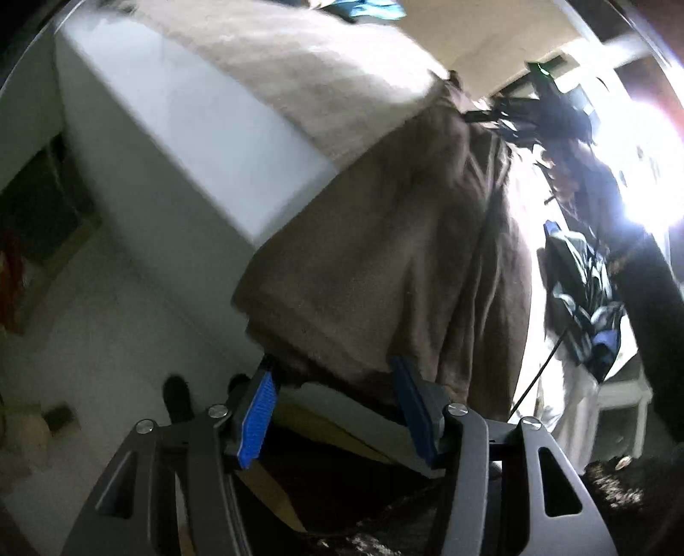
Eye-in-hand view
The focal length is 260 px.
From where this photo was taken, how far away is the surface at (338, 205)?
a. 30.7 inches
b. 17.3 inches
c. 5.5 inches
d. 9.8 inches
c
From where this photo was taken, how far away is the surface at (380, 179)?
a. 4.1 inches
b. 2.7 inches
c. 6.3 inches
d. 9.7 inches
c
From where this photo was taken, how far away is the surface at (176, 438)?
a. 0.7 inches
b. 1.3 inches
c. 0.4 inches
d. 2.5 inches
d
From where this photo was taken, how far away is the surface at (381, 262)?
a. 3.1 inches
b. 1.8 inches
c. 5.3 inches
c
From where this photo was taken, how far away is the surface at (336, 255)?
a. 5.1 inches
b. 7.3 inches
a
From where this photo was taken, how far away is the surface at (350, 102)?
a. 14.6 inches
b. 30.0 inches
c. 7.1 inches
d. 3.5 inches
c
